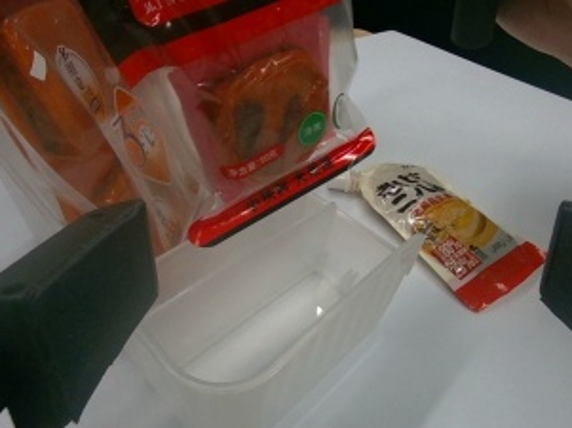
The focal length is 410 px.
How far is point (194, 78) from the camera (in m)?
0.14
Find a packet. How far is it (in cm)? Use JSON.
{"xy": [485, 261], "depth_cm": 29.7}
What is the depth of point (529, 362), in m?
0.25
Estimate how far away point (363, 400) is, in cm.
22.2
